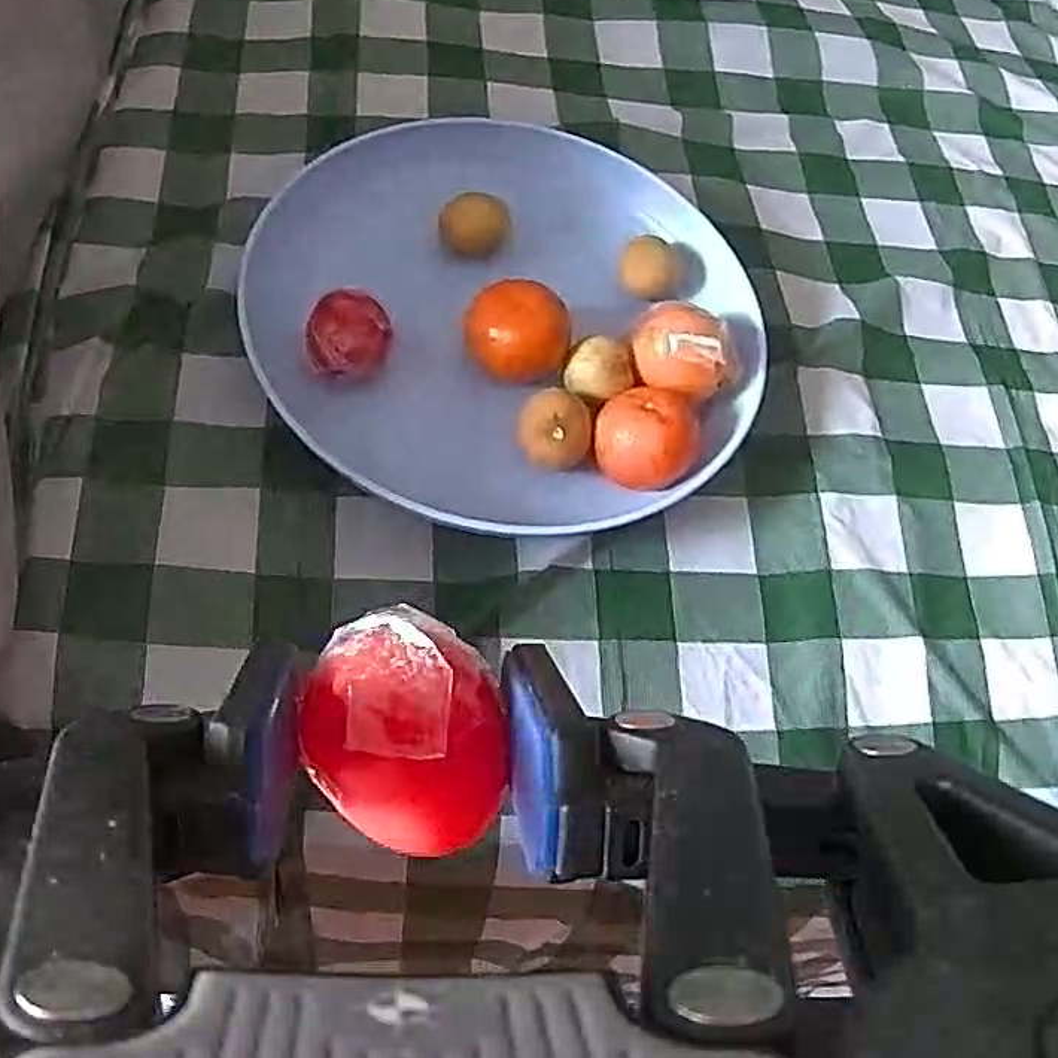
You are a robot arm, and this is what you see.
> To put the blue plate at 425,431 where the pale fruit at 599,370 is, should it go right or left in the photo?
right
> Robot gripper fingers open to 0.1 metres: is the blue plate at 425,431 too wide to fit between them? True or false?
true
